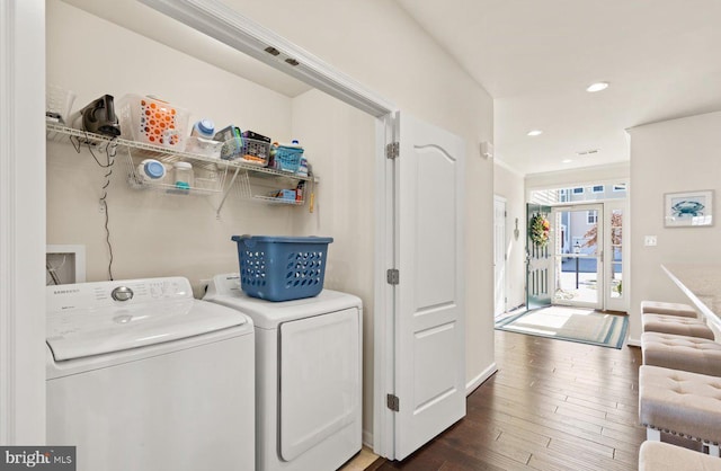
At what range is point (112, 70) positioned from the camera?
1.85 m

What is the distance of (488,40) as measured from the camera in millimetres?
2389

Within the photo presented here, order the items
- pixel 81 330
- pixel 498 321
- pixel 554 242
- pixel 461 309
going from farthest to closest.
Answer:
1. pixel 554 242
2. pixel 498 321
3. pixel 461 309
4. pixel 81 330

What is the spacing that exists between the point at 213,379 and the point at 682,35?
3.42 metres

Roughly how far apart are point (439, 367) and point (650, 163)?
12.1ft

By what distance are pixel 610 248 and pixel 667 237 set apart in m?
2.44

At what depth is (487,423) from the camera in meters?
2.41

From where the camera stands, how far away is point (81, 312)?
58.1 inches

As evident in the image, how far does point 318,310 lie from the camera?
1.76m

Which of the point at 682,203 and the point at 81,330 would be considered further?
the point at 682,203

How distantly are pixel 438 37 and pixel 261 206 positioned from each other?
5.59 feet

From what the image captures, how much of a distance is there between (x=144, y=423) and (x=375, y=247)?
1338mm

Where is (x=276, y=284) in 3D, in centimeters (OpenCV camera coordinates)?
(-44, 25, 180)

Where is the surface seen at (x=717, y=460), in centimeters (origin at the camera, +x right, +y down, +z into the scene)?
(100, 63, 98)

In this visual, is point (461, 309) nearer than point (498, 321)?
Yes

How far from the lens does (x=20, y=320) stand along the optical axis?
752 mm

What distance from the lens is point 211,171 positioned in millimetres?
2207

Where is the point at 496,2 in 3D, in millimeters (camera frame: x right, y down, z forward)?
(789, -1353, 2020)

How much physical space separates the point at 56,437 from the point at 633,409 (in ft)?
11.0

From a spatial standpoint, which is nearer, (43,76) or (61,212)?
(43,76)

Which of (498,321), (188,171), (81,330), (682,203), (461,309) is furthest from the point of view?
(498,321)

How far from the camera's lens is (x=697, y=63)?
8.75 feet

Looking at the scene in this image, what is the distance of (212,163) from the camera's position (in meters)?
2.12
